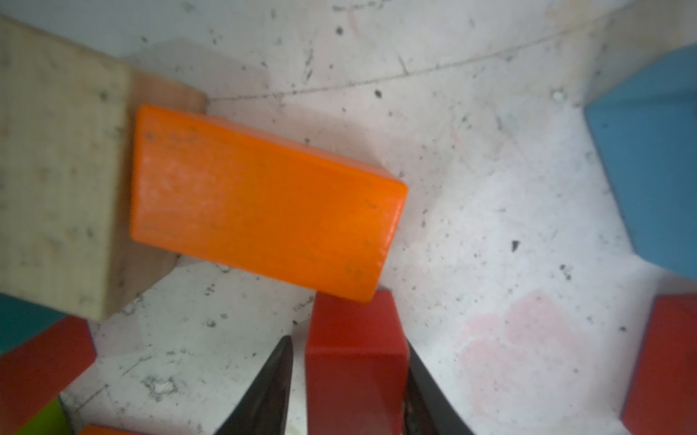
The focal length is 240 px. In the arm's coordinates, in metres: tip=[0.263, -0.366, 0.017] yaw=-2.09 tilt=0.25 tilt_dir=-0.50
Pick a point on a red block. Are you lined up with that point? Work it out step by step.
Red block: pixel (355, 361)
Going straight down, the gripper lands at: (344, 350)
Offset right in the image ~ 0.003 m
Offset up in the image ~ 0.019 m (as if seen from straight overhead; perspective puts the point's pixel below the landing spot)
Image right, in the arm's axes = (cos(yaw), sin(yaw)) = (cos(-2.09), sin(-2.09)) = (-0.496, -0.868)
Image up, in the arm's axes = (-sin(yaw), cos(yaw)) = (0.868, -0.496)
Move = offset right * image right + offset up * image up = 0.003 * (-0.496, -0.868) + 0.019 * (0.868, -0.496) = (0.015, -0.012) m
Target = tip + move = (0.263, -0.366) + (0.015, -0.012) = (0.278, -0.378) m
Length of the move = sqrt(0.015**2 + (-0.012)**2) = 0.019 m
Lined up (within 0.02 m)? 0.019 < 0.02, so yes
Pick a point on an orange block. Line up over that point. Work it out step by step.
Orange block: pixel (263, 203)
Going straight down, the gripper lands at: (344, 350)
Offset right in the image ~ -0.018 m
Offset up in the image ~ 0.059 m
Image right, in the arm's axes = (cos(yaw), sin(yaw)) = (cos(-2.09), sin(-2.09)) = (-0.496, -0.868)
Image up, in the arm's axes = (-sin(yaw), cos(yaw)) = (0.868, -0.496)
Move = offset right * image right + offset up * image up = -0.018 * (-0.496, -0.868) + 0.059 * (0.868, -0.496) = (0.060, -0.014) m
Target = tip + move = (0.263, -0.366) + (0.060, -0.014) = (0.323, -0.380) m
Length of the move = sqrt(0.060**2 + (-0.014)**2) = 0.062 m
Lined up before the move (within 0.02 m)? 0.062 >= 0.02, so no
